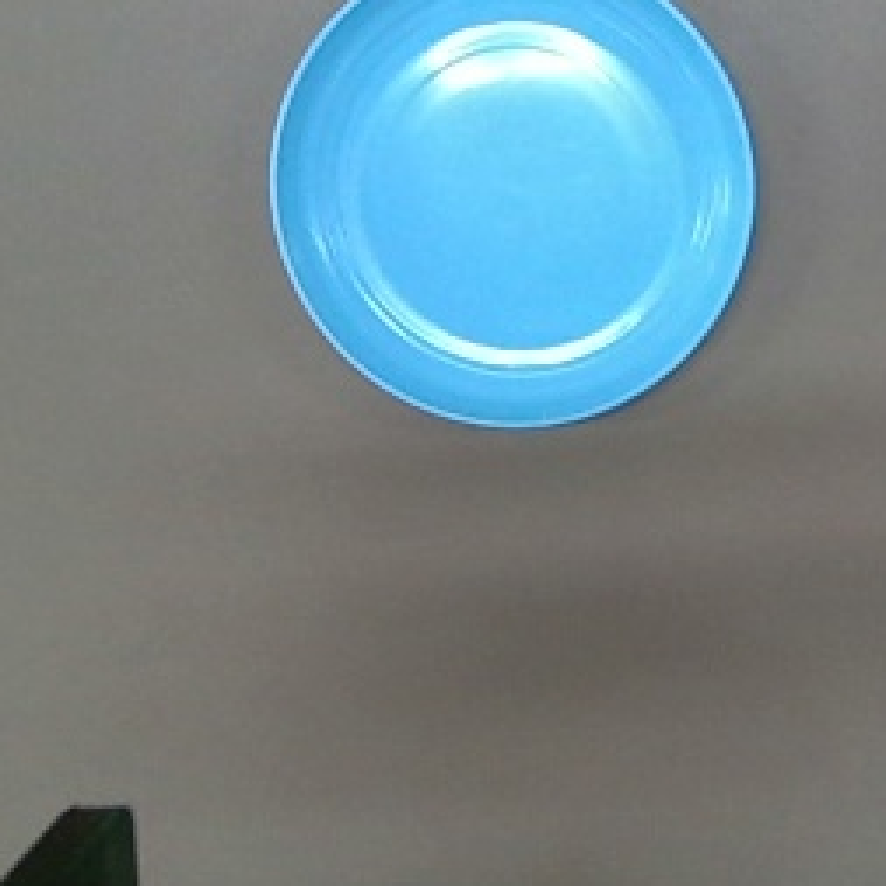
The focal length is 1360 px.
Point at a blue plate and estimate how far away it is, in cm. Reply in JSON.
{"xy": [513, 134], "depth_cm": 56.6}
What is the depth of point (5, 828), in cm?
62.7
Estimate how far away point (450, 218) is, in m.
0.571
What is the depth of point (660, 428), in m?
0.590
